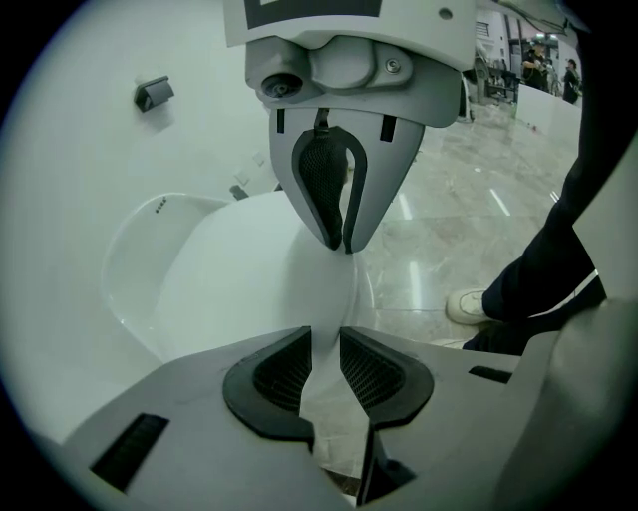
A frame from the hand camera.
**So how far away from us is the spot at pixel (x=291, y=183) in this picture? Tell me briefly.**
The range from the camera to the spot at pixel (x=291, y=183) is 4.4 in.

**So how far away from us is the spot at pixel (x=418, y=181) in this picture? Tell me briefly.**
The range from the camera to the spot at pixel (x=418, y=181) is 28.7 in.

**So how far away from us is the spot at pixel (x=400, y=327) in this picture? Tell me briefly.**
The range from the camera to the spot at pixel (x=400, y=327) is 17.4 in.

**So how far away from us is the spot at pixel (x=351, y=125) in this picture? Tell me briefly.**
The range from the camera to the spot at pixel (x=351, y=125) is 2.5 in.

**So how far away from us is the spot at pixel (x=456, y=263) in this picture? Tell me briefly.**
The range from the camera to the spot at pixel (x=456, y=263) is 18.0 in.

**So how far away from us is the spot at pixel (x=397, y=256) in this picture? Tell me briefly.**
The range from the camera to the spot at pixel (x=397, y=256) is 22.1 in.

